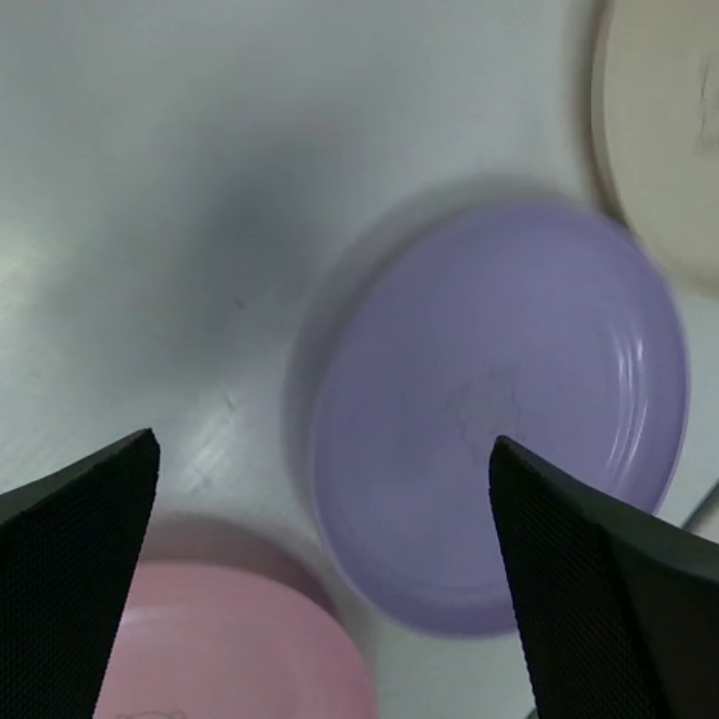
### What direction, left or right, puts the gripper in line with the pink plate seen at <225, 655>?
Left, no doubt.

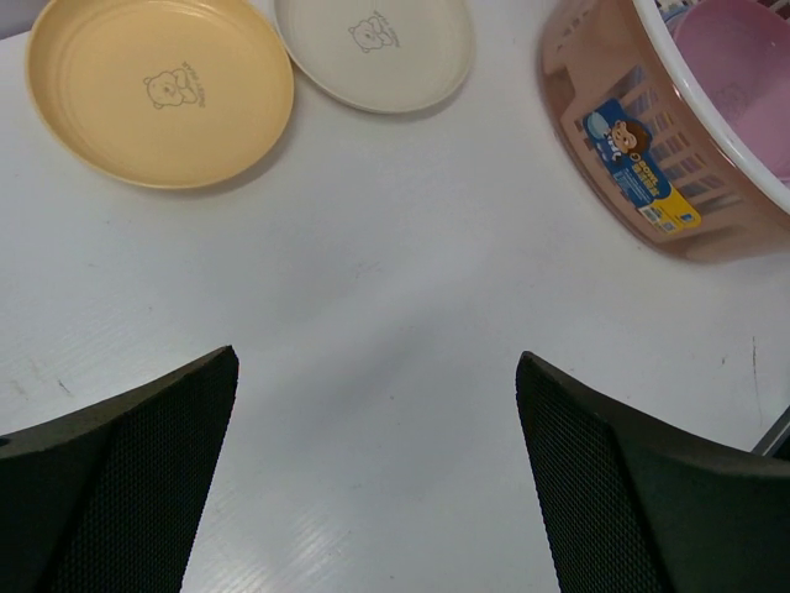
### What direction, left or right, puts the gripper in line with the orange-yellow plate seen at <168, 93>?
Left, no doubt.

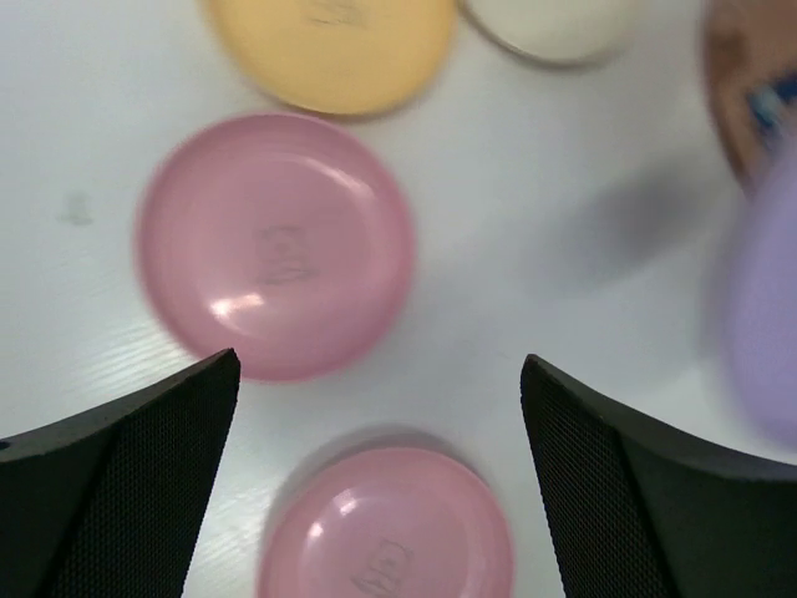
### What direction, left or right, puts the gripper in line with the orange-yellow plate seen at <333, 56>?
Left, no doubt.

